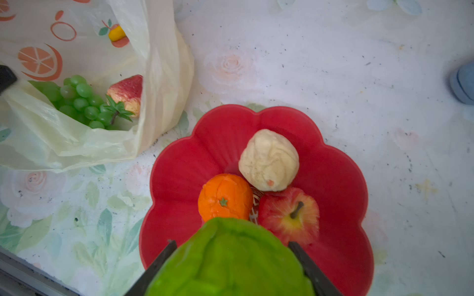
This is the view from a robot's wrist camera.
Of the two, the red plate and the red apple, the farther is the red plate.
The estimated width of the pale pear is 61 mm.
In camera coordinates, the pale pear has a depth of 167 mm.
